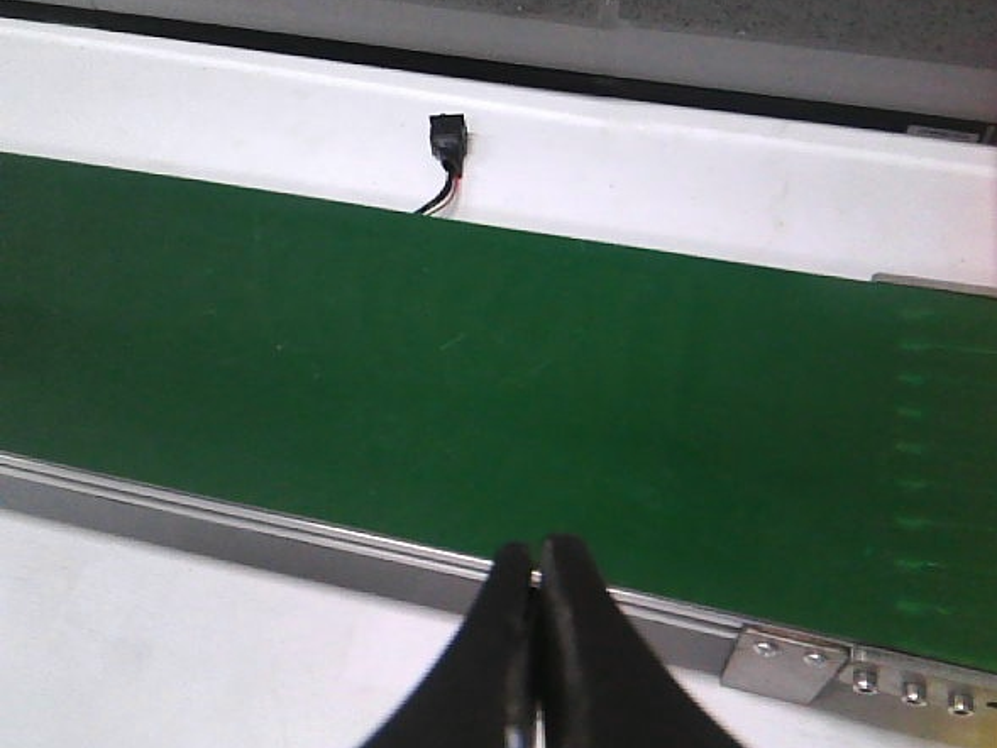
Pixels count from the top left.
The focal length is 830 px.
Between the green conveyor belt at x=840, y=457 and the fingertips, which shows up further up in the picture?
In the picture, the green conveyor belt at x=840, y=457 appears further up.
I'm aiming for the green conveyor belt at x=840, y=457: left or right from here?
Right, as far as I can tell.
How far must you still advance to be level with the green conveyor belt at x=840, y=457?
Around 17.0 cm forward.
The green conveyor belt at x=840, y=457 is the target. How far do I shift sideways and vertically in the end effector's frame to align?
It's 10.3 cm right and 5.9 cm down.
